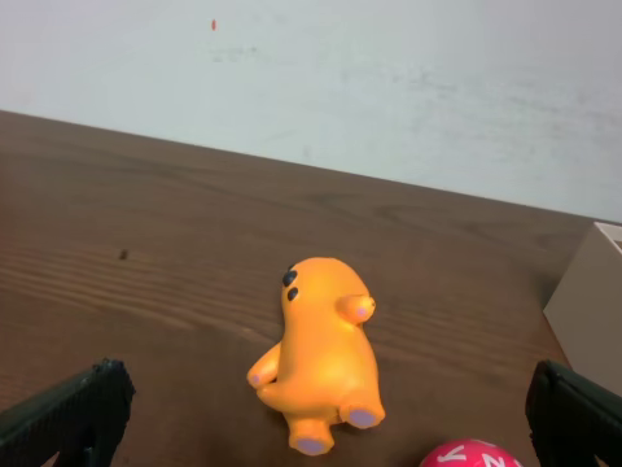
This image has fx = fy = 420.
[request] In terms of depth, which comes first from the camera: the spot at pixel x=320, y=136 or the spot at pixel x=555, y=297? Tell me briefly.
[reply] the spot at pixel x=555, y=297
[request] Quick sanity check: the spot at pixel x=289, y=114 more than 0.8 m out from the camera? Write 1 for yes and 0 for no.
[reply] 0
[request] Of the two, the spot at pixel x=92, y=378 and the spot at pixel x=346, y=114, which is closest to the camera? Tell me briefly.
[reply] The spot at pixel x=92, y=378 is nearer.
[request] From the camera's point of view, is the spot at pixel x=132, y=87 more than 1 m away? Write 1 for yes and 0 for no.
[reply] 0
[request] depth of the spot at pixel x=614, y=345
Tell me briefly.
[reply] Looks like 0.290 m.
